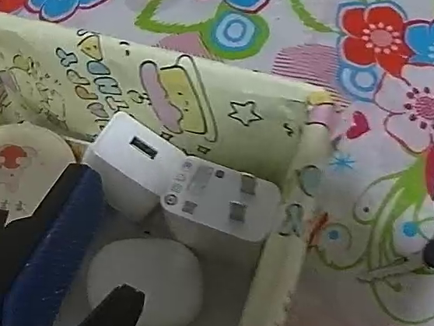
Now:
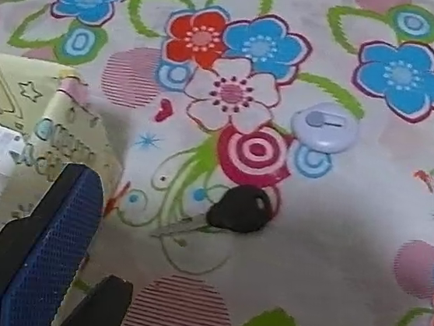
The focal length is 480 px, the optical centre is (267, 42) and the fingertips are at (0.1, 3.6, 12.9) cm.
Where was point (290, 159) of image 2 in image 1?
out of view
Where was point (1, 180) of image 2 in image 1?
[195, 230]
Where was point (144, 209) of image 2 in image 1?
[348, 248]
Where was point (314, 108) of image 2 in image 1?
out of view
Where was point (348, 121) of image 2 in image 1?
out of view
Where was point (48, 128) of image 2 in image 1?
[315, 179]
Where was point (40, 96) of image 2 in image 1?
[260, 120]
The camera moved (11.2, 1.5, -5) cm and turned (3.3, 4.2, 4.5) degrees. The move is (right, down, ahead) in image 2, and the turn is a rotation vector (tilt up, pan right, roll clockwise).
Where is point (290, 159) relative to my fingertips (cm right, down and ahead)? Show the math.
In image 1: out of view, so can't triangulate
Estimated depth ~ 31.0 cm
Right of the camera = (x - centre x) * depth / focal length = (290 - 267) * 31.0 / 480 = 1.5 cm
Down from the camera = (y - centre y) * depth / focal length = (159 - 42) * 31.0 / 480 = 7.6 cm
From the fingertips = (right, down, depth) - fingertips = (1.5, 7.6, 31.0) - (0.1, 3.6, 12.9) = (1.4, 4.0, 18.1) cm
Would closing now pinch that exact spot? no
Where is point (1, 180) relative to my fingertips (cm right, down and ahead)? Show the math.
In image 1: (195, 230)
Lens distortion: too large to triangulate
Estimated depth ~ 23.2 cm
Right of the camera ~ -15.0 cm
Down from the camera ~ 7.7 cm
From the fingertips = (right, down, depth) - fingertips = (-15.0, 7.7, 23.2) - (0.1, 3.6, 12.9) = (-15.1, 4.1, 10.3) cm
Would closing now pinch that exact spot? no
